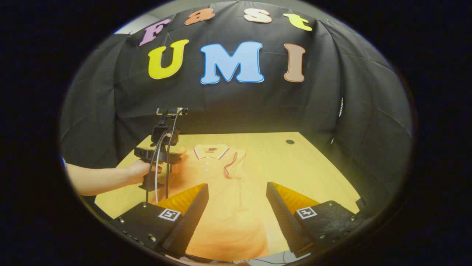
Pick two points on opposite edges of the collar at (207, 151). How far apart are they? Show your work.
Actual size ≈ 15.7 cm
Edge pixels: (194, 152), (226, 151)
Size in the image = √((226 - 194)² + (152 - 151)²) = 32 px
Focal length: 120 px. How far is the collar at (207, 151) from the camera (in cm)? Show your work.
Depth = focal length × actual size / size in the image = 120 × 15.7 / 32 = 58.9 cm
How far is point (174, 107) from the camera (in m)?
0.640
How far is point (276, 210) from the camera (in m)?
0.098
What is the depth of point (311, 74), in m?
0.553
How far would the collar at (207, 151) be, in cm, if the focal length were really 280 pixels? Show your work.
Depth = focal length × actual size / size in the image = 280 × 15.7 / 32 = 137.4 cm
